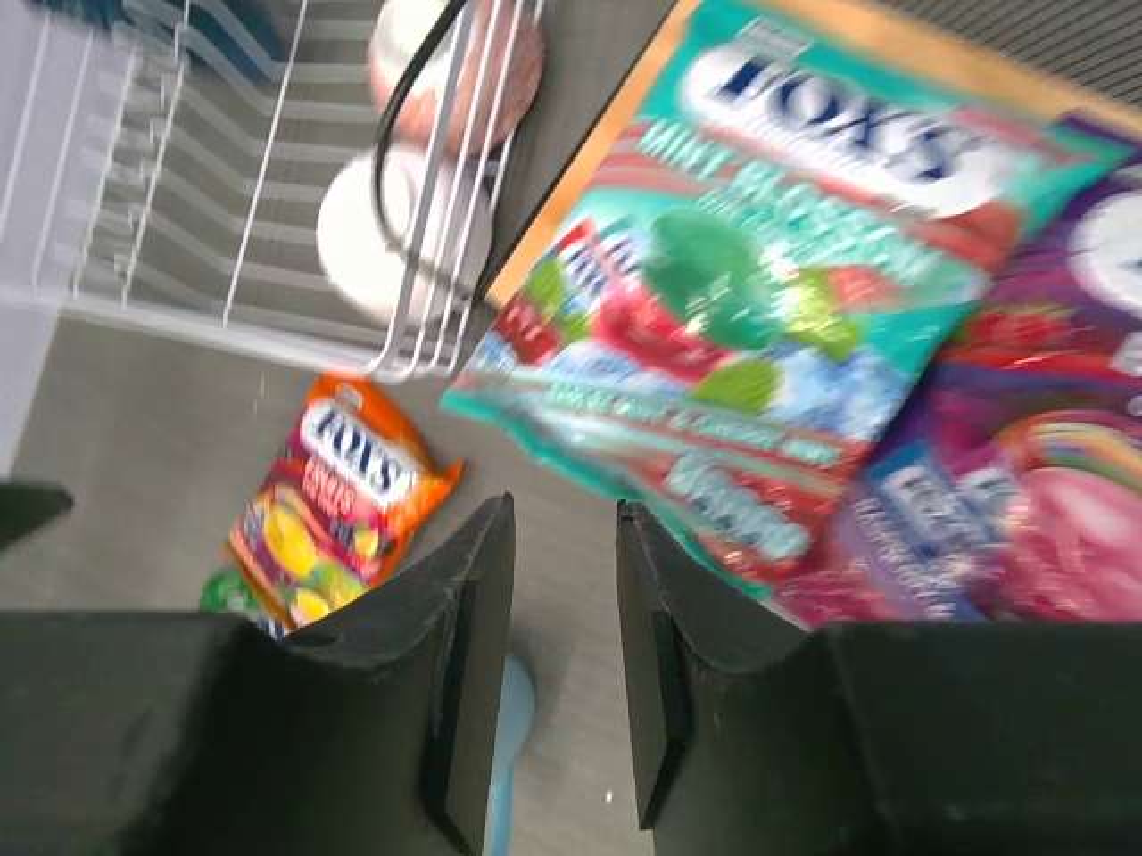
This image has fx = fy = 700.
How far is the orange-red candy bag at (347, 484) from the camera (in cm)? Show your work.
Physical span ~ 15.3 cm
Edge pixels: (263, 602), (400, 412)
Span in pixels = sqrt((400 - 263)**2 + (602 - 412)**2) = 234 px
Depth = focal length * physical span / span in pixels = 700 * 15.3 / 234 = 45.8 cm
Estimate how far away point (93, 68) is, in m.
0.557
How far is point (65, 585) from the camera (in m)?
0.566
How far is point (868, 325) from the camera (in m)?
0.187
